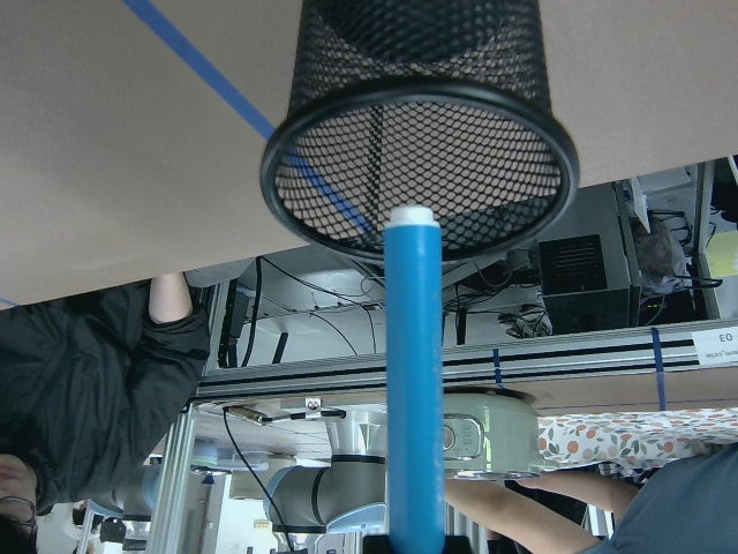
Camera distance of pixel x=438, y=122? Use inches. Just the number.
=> 7.4
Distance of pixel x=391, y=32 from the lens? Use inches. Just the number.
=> 5.6
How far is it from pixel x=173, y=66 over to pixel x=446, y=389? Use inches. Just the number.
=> 31.0
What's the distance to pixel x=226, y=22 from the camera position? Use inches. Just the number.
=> 8.7
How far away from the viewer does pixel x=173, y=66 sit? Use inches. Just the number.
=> 9.6
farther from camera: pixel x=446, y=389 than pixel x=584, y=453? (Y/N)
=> N
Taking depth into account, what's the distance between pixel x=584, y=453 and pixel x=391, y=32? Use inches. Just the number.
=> 49.7
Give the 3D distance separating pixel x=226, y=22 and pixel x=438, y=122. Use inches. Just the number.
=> 4.1
